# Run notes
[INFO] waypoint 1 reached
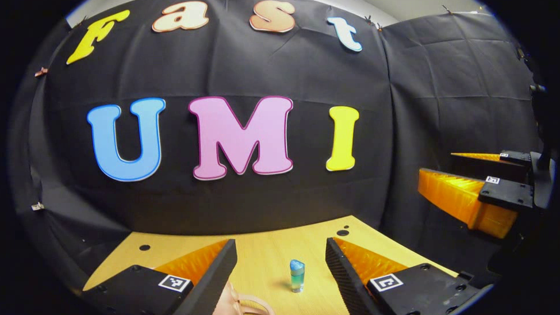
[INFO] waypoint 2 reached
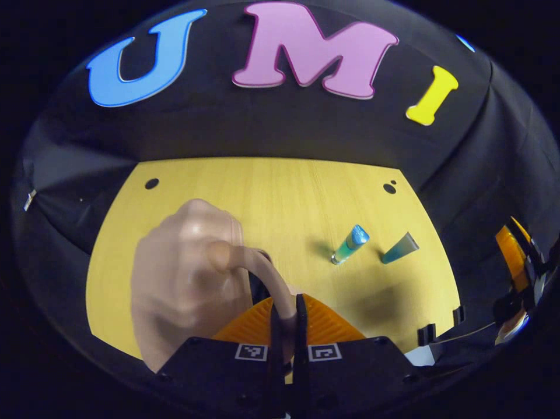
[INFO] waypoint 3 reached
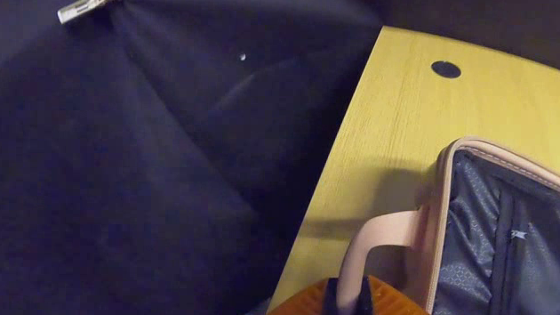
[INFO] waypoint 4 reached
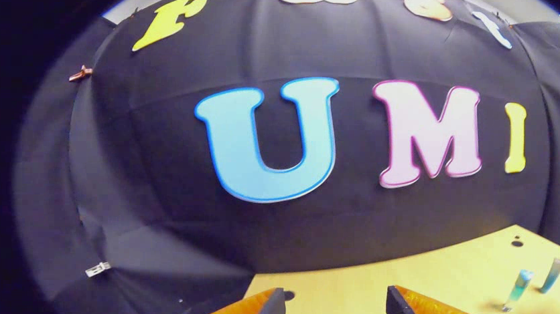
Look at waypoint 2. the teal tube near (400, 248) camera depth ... 35 cm.
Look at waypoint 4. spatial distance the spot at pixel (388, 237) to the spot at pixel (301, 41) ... 65 cm.
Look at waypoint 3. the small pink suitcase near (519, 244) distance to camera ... 17 cm.
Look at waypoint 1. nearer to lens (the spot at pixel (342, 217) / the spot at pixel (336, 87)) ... The spot at pixel (336, 87).
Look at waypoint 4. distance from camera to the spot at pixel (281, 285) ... 55 cm.
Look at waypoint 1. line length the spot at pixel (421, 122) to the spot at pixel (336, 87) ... 46 cm.
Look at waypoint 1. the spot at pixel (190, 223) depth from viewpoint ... 63 cm.
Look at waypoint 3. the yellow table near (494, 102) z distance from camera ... 36 cm.
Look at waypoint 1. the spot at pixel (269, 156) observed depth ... 63 cm.
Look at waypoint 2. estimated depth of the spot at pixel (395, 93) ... 34 cm.
